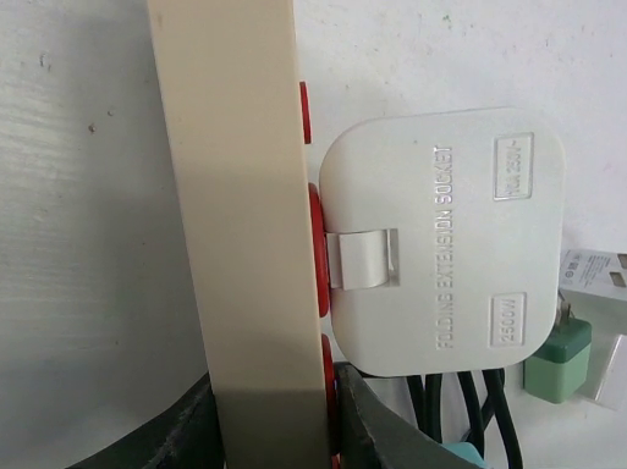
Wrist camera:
Looking at the cream power strip and the white plug, what sits nearer the lens is the cream power strip.
Ranking the green adapter and the white folding extension socket by depth, the farther comes out as the green adapter.
The white folding extension socket is roughly 5.3 cm across.
